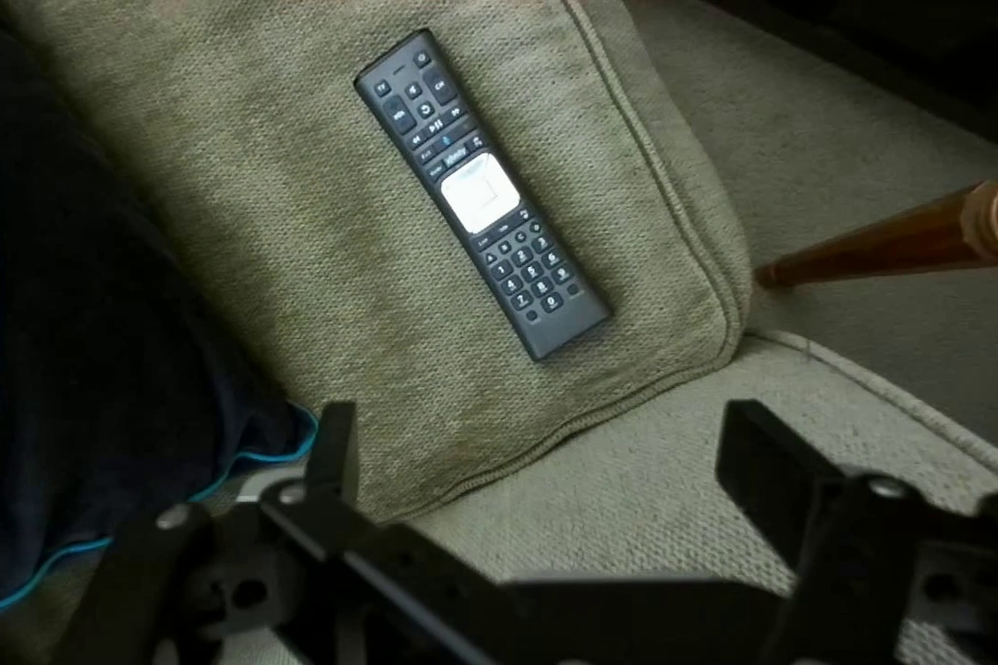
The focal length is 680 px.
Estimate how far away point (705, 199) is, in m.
0.388
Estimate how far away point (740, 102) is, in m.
0.776
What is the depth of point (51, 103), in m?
0.350
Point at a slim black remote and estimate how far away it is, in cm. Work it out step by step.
Location: (480, 195)
Opposite edges: (388, 52), (572, 338)
Apparent size = sqrt((572 - 388)^2 + (338 - 52)^2) = 340 px
Real size ≈ 18.4 cm
Depth = focal length * real size / apparent size = 680 * 18.4 / 340 = 36.8 cm
